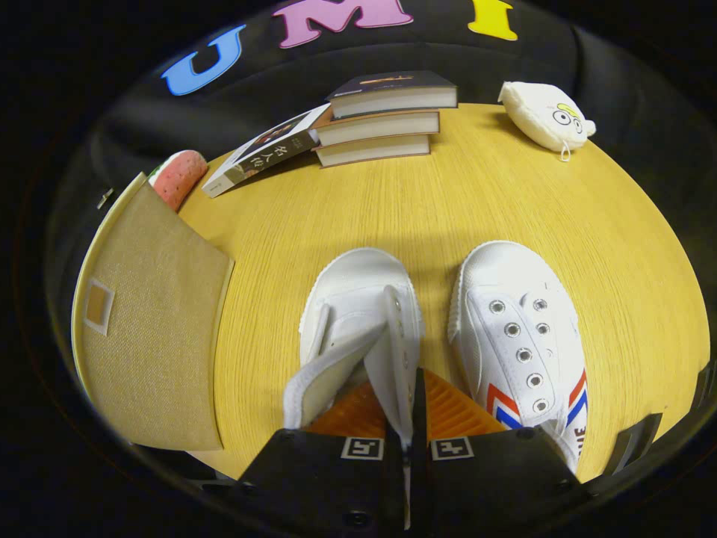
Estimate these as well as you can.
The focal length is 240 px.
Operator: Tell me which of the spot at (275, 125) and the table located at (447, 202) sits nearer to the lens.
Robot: The table located at (447, 202)
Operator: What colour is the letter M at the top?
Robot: Pink or light purple
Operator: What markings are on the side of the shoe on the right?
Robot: It has red and blue angled stripes on its white side.
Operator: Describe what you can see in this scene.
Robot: A wide-angle view looks down on a light wooden surface with a pair of white shoes, a few books, a beige woven-textured item and a white plush-like object with a cartoon face. A gripper with orange fingers is at the bottom edge, holding part of the left shoe. Colourful letters stand out against a dark background at the top.
